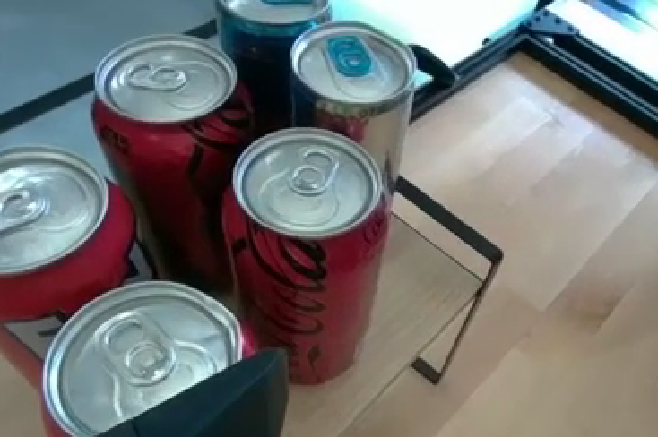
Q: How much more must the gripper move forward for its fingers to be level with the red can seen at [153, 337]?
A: Approx. 0.059 meters.
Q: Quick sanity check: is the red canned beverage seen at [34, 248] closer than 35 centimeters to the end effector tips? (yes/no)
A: yes
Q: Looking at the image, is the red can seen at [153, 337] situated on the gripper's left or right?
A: Going by the photo, left.
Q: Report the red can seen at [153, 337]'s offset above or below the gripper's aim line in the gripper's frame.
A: The gripper should go 0.023 meters down.
